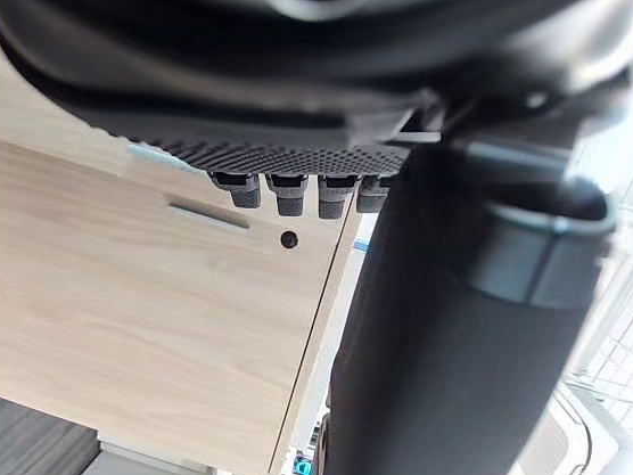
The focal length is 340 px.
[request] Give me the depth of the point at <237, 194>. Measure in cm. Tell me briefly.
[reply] Measured from the camera, the point at <237, 194> is 21.6 cm away.
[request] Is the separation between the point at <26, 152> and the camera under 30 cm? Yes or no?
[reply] No
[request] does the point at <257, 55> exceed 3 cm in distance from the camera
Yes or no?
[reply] Yes
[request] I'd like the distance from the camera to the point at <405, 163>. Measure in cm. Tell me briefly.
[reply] From the lens, the point at <405, 163> is about 6.1 cm away.
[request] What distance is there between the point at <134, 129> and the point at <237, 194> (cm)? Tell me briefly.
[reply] The point at <134, 129> and the point at <237, 194> sit about 15.5 cm from each other.
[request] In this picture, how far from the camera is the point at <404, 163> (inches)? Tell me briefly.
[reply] Seen from the camera, the point at <404, 163> lies at a depth of 2.4 in.
